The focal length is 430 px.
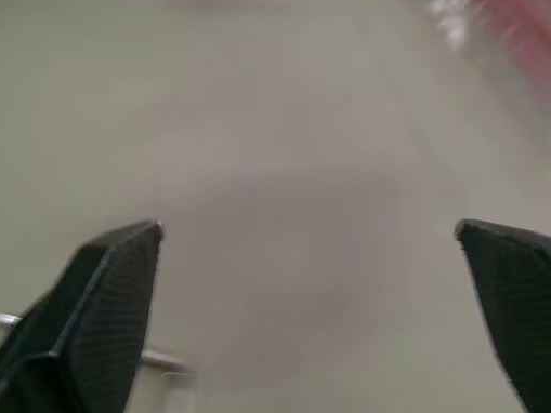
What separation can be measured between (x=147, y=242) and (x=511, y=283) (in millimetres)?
73

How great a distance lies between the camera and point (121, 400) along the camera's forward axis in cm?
7.2

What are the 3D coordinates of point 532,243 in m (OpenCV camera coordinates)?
(0.045, 0.007, 0.078)

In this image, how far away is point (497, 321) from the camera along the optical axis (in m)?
0.088

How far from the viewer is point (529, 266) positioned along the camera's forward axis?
0.077 metres

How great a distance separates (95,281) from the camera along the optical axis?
0.066m

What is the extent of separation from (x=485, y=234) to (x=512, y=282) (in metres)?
0.014

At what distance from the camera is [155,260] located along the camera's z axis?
95mm

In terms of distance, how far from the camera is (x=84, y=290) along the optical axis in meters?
0.065

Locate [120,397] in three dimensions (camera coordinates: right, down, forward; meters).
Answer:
(-0.027, 0.033, 0.072)

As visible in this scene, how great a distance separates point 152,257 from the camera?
0.093 metres

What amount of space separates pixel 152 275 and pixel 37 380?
0.038 m

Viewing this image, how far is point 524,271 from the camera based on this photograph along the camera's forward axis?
7.9 centimetres

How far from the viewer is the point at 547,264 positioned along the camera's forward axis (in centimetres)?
7.3

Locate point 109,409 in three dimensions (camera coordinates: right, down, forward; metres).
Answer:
(-0.027, 0.033, 0.068)
